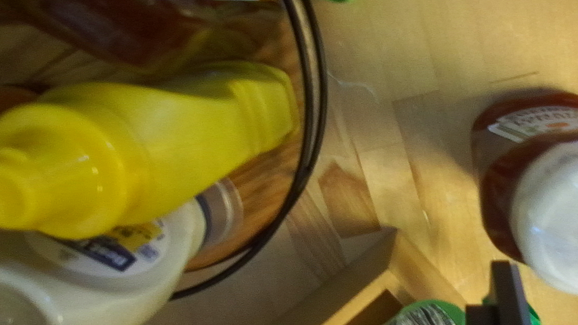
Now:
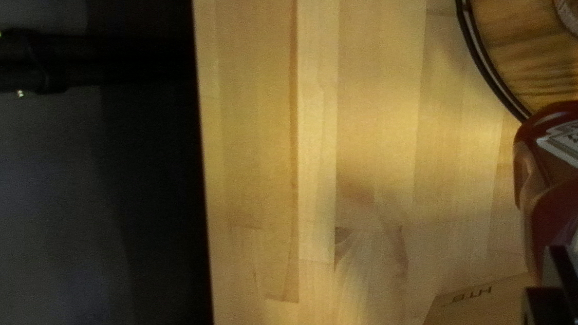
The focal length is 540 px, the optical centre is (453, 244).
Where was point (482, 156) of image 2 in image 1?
hidden
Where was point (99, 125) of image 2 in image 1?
out of view
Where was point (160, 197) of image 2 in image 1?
out of view
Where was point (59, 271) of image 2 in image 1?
out of view
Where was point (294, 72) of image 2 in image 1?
out of view
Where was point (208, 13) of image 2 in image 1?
out of view
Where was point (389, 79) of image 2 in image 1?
out of view
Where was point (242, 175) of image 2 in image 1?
out of view
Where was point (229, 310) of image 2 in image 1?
out of view
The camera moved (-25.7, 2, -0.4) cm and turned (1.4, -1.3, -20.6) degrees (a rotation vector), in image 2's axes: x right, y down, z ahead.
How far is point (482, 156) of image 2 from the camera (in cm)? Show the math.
Match in image 1: hidden, so can't triangulate
Estimated depth ~ 36.2 cm
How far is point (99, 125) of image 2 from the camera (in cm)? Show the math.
Match in image 1: out of view, so can't triangulate
Estimated depth ~ 48.8 cm
